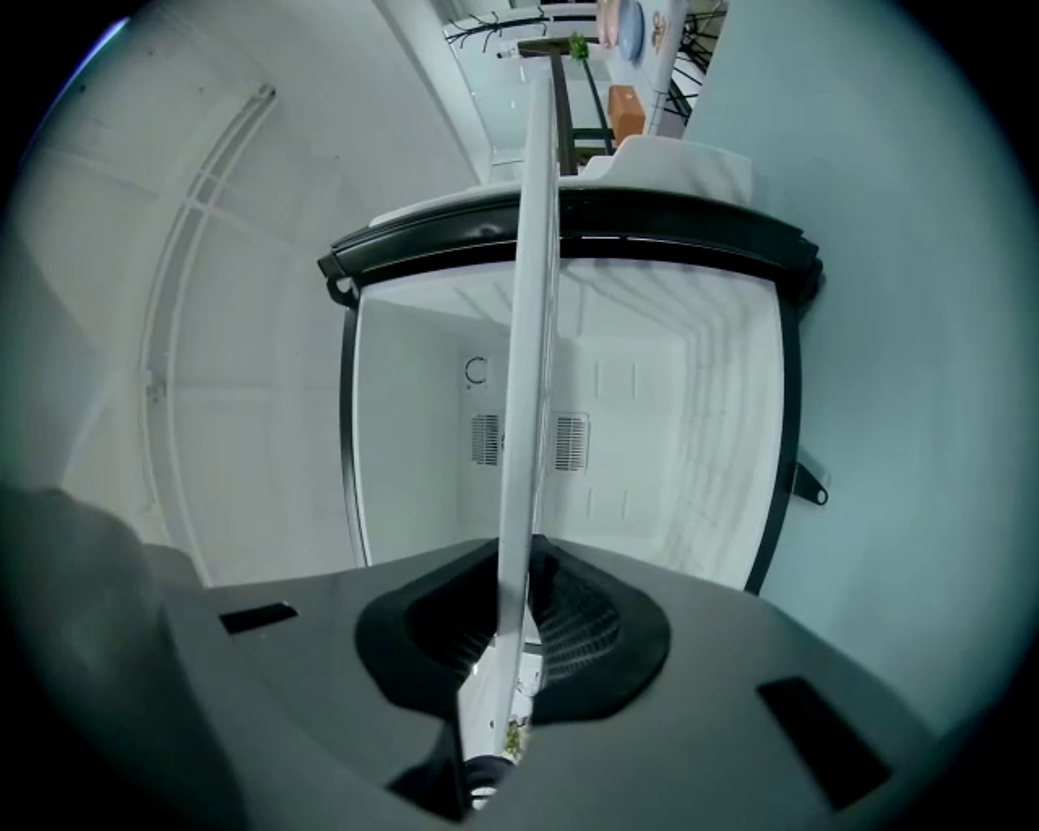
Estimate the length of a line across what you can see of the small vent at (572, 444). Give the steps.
True span ≈ 9.1 cm
Edge pixels: (572, 414), (572, 471)
Apparent span = 471 − 414 = 57 px
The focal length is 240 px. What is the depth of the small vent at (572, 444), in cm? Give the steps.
Distance = focal length × true span / apparent span = 240 × 9.1 / 57 = 38.3 cm
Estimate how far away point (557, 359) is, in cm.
37.6
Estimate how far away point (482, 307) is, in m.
0.258
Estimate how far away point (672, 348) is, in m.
0.335
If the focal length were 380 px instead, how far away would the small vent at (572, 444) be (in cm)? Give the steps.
Distance = focal length × true span / apparent span = 380 × 9.1 / 57 = 60.7 cm
